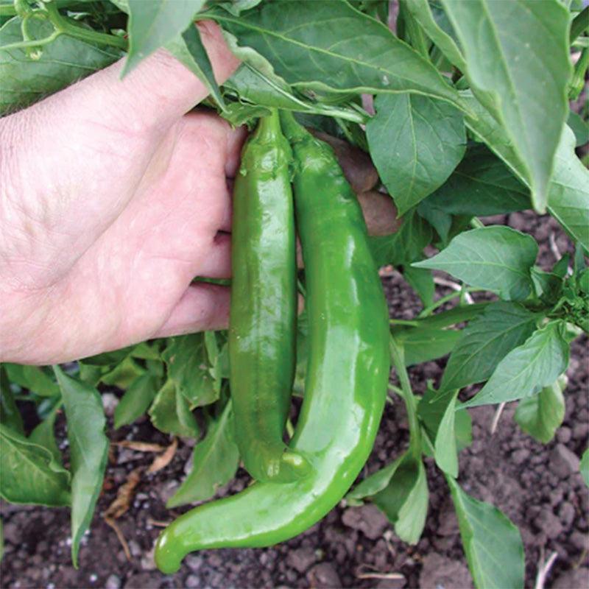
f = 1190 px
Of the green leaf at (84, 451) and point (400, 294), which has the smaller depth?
The green leaf at (84, 451)
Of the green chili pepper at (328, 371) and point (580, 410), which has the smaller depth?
The green chili pepper at (328, 371)
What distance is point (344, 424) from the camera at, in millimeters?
460 mm
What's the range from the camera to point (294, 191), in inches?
19 in
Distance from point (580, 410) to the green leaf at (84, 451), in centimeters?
31 cm
